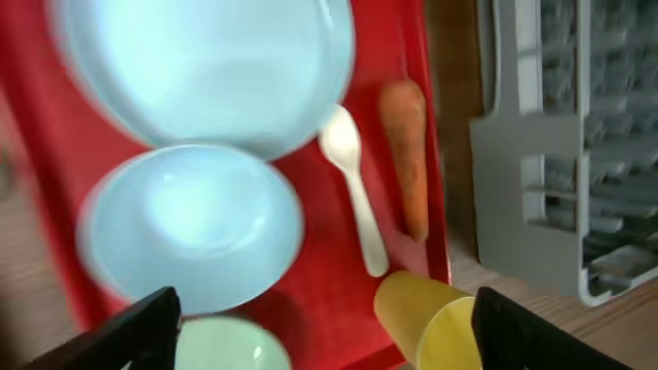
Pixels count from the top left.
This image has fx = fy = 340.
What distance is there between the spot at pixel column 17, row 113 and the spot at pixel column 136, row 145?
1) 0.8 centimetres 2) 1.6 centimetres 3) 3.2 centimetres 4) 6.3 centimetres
4)
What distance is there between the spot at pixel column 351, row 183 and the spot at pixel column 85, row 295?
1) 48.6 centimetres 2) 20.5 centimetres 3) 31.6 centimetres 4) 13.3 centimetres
2)
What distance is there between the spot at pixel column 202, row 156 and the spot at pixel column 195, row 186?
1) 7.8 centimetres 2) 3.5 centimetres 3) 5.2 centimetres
2)
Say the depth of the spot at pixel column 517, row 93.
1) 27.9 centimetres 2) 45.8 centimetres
1)
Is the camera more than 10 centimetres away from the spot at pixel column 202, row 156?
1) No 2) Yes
2)
